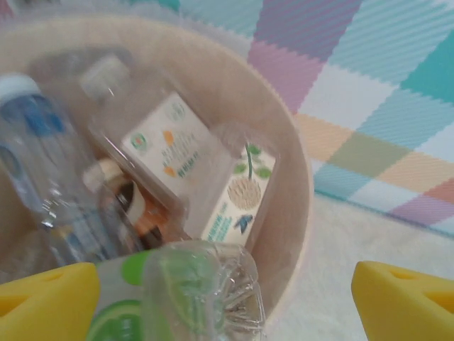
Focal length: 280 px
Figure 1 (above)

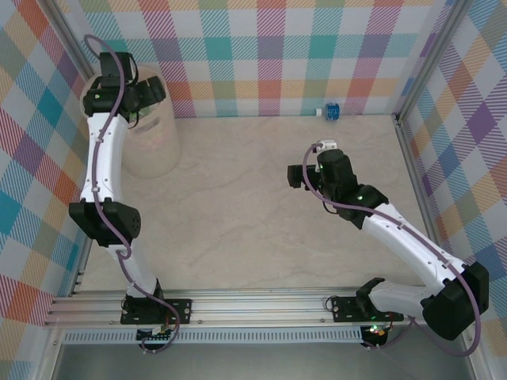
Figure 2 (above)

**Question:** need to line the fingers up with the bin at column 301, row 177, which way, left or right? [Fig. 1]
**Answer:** right

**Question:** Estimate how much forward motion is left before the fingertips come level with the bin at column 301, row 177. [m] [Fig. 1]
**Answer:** 0.098

